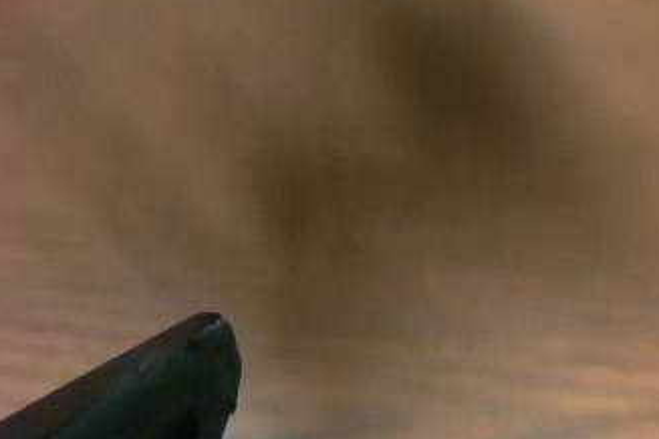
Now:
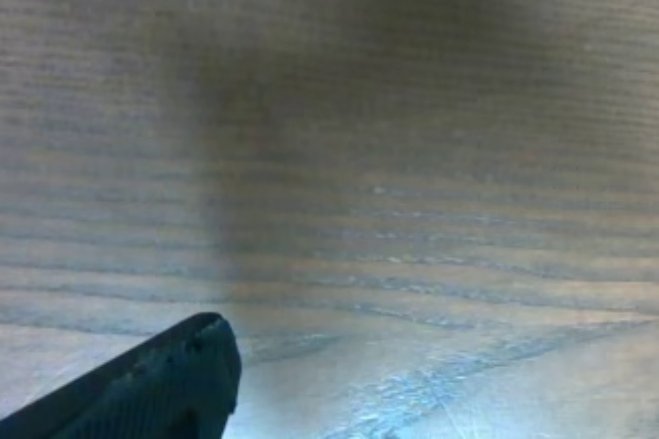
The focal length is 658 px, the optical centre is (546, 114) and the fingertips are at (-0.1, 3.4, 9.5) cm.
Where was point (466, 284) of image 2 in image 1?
[507, 370]
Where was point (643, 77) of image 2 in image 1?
out of view
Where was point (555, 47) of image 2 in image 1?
[580, 160]
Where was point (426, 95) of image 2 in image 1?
[471, 202]
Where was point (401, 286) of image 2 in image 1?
[451, 370]
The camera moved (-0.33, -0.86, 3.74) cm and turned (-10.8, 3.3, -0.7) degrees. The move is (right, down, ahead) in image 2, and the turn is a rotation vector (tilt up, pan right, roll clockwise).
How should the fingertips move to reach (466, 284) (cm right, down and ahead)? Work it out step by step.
Same point in image 1: (507, 370)
Lens distortion: small
Corrected for the turn = (507, 370) rotated by (10.8, -3.3, 0.7) degrees = (469, 236)
Parallax in y = 236 - 284 = -48 px
Pixels from centre = 236 - 114 = 122 px
Depth = (focal length * move down - pixels from centre * move ahead) / parallax = (658 * (-0.86) - 122 * 3.74) / (-48) = (-565.88 - 456.28) / (-48) = -1022.16 / (-48) = 21.3 cm
Right of the camera = (x - centre x) * depth / focal length = (466 - 546) * 21.3 / 658 = -2.6 cm
Down from the camera = (y - centre y) * depth / focal length = (284 - 114) * 21.3 / 658 = 5.5 cm
From the fingertips = (right, down, depth) - fingertips = (-2.6, 5.5, 21.3) - (-0.1, 3.4, 9.5) = (-2.5, 2.1, 11.8) cm
Would closing now pinch that exact spot? no
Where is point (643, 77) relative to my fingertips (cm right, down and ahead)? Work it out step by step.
Same point in image 1: out of view, so can't triangulate
Depth by eye ≈ 24.7 cm
Right of the camera = (x - centre x) * depth / focal length = (643 - 546) * 24.7 / 658 = 3.6 cm
Down from the camera = (y - centre y) * depth / focal length = (77 - 114) * 24.7 / 658 = -1.4 cm
From the fingertips = (right, down, depth) - fingertips = (3.6, -1.4, 24.7) - (-0.1, 3.4, 9.5) = (3.7, -4.8, 15.2) cm
Would closing now pinch that exact spot? no
